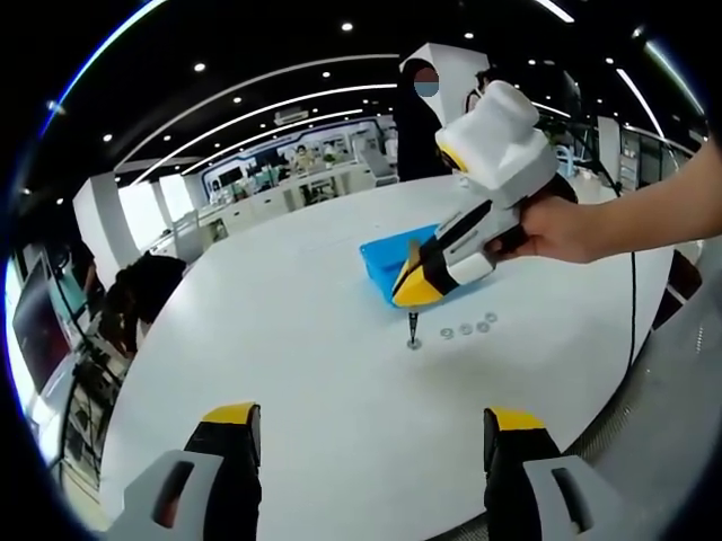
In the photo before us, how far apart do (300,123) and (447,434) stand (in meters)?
5.869

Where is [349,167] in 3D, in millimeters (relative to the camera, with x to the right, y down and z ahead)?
(-293, -1449, 2474)

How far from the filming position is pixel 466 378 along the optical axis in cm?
21.4

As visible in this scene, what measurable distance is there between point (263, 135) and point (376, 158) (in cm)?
370.2

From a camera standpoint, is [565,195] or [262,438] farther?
[262,438]

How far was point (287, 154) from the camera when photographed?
427.9 centimetres

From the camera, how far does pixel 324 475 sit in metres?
0.157

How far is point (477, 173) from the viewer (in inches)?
5.01

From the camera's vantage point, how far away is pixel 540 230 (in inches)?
5.39

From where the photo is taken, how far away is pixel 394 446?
172 mm

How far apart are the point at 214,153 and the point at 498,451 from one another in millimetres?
6547

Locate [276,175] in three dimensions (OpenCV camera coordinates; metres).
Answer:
(-2.037, -2.458, 4.252)

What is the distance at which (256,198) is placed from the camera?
2.202 meters

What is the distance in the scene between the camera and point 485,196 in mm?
163

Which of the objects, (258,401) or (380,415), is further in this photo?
(258,401)

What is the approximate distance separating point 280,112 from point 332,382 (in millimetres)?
5632

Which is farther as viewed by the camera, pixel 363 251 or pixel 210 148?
pixel 210 148

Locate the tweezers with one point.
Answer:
(412, 328)
